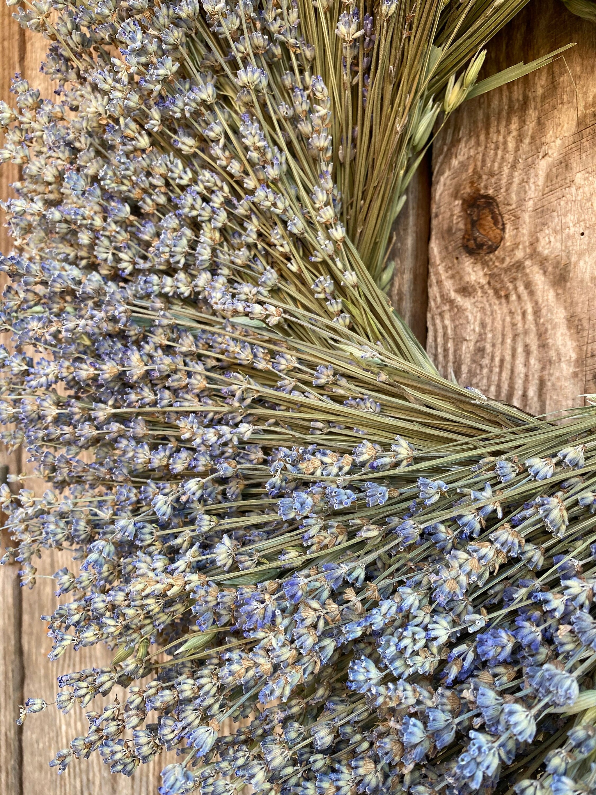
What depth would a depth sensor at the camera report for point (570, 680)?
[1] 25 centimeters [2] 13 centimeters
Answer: [1]
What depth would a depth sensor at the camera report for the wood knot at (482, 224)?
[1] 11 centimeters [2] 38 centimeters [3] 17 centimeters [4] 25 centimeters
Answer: [2]
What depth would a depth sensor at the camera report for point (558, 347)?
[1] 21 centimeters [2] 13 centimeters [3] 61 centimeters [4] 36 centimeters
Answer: [4]
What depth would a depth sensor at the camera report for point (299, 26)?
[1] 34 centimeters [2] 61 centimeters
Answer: [1]
